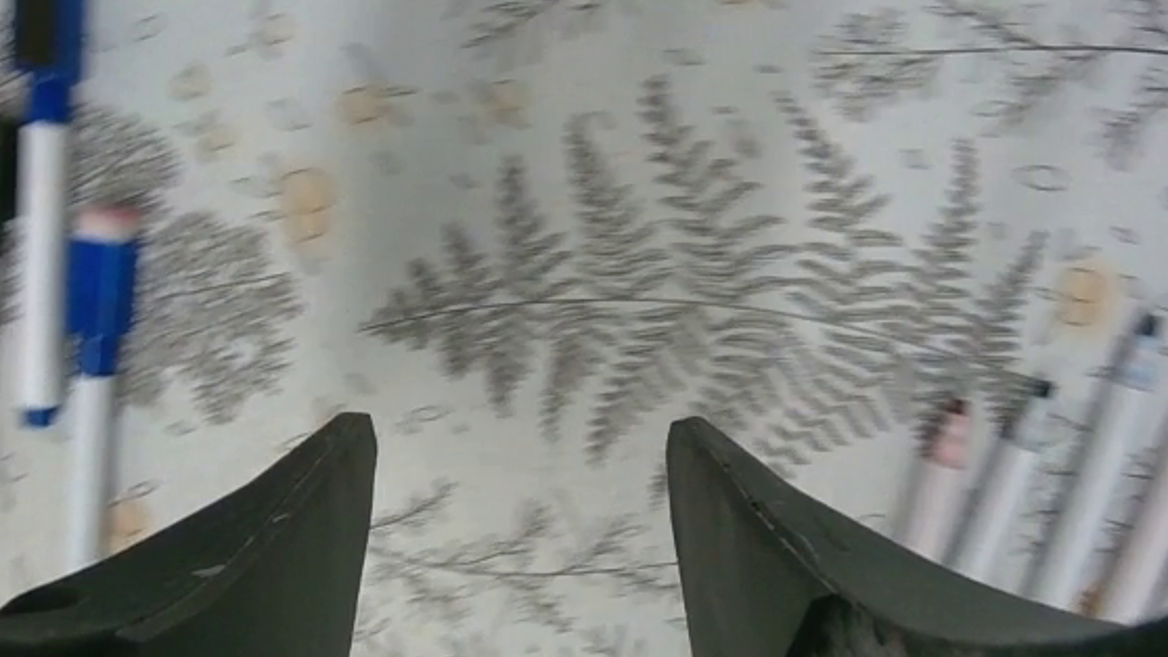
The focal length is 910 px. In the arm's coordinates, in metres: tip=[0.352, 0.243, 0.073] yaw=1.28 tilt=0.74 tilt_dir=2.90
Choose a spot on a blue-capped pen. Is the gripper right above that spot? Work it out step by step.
Blue-capped pen: pixel (101, 256)
Going straight down, the gripper lands at: (538, 361)
Offset right in the image: about -0.099 m
Offset up in the image: about 0.027 m
Image right, in the arm's axes = (cos(yaw), sin(yaw)) = (cos(1.28), sin(1.28)) = (0.287, 0.958)
Image up, in the arm's axes = (-sin(yaw), cos(yaw)) = (-0.958, 0.287)
Move = offset right * image right + offset up * image up = -0.099 * (0.287, 0.958) + 0.027 * (-0.958, 0.287) = (-0.054, -0.087) m
Target = tip + move = (0.352, 0.243) + (-0.054, -0.087) = (0.298, 0.156) m
Distance to move = sqrt((-0.054)^2 + (-0.087)^2) = 0.102 m
Lined up (within 0.02 m)? 0.102 >= 0.02, so no
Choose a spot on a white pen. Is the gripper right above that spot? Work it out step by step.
White pen: pixel (1056, 580)
Going straight down, the gripper lands at: (538, 361)
Offset right in the image: about 0.124 m
Offset up in the image: about -0.052 m
Image right, in the arm's axes = (cos(yaw), sin(yaw)) = (cos(1.28), sin(1.28)) = (0.287, 0.958)
Image up, in the arm's axes = (-sin(yaw), cos(yaw)) = (-0.958, 0.287)
Move = offset right * image right + offset up * image up = 0.124 * (0.287, 0.958) + (-0.052) * (-0.958, 0.287) = (0.085, 0.104) m
Target = tip + move = (0.352, 0.243) + (0.085, 0.104) = (0.437, 0.347) m
Distance to move = sqrt(0.085^2 + 0.104^2) = 0.134 m
Lined up (within 0.02 m)? 0.134 >= 0.02, so no
